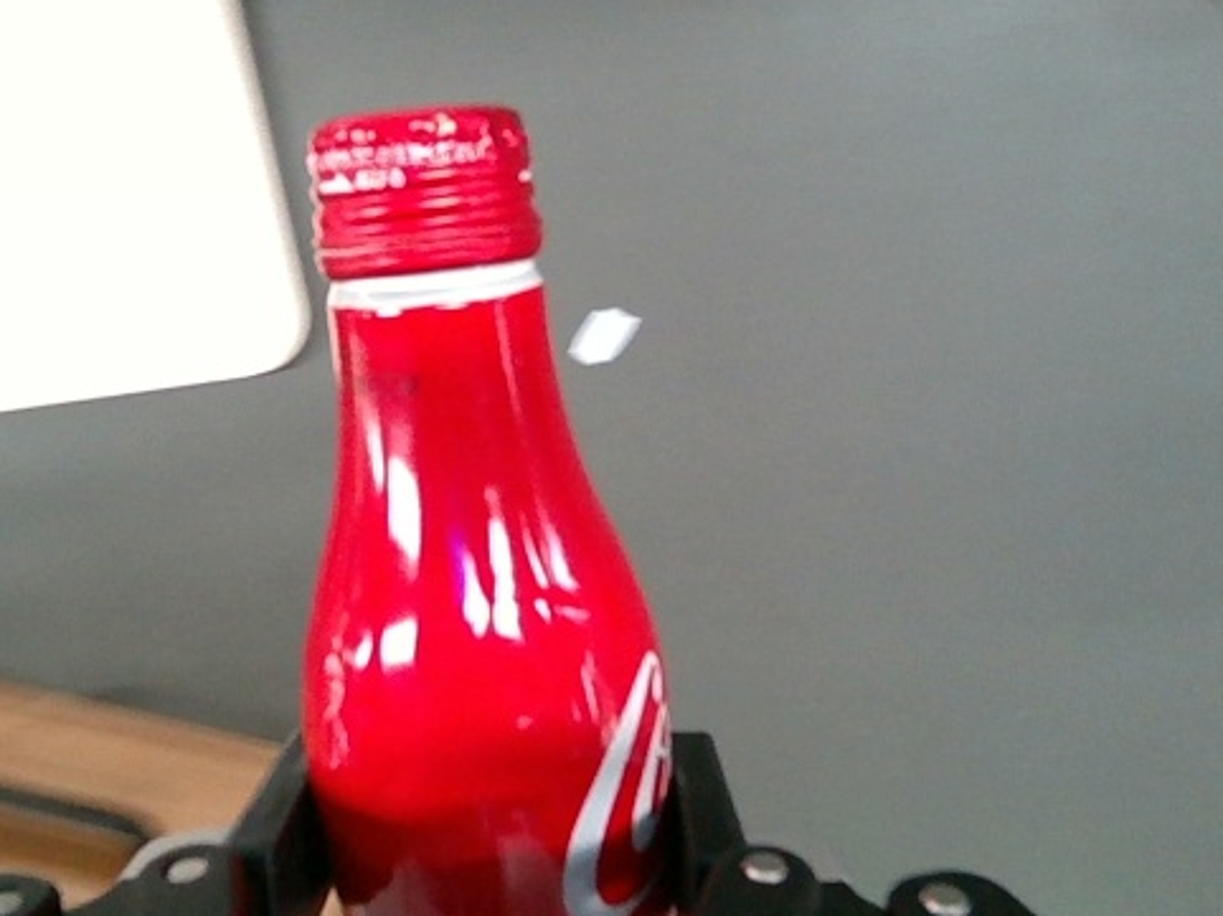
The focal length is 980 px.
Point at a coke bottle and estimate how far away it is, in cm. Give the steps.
Pixel: (485, 714)
Endpoints: (321, 581), (633, 577)
Size in pixels = sqrt((633 - 321)**2 + (581 - 577)**2) = 312 px
Physical size ~ 4.0 cm
Depth = focal length * physical size / size in pixels = 980 * 4.0 / 312 = 12.6 cm
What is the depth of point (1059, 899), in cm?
61.2
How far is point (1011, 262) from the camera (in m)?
0.503
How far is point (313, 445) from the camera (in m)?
0.560
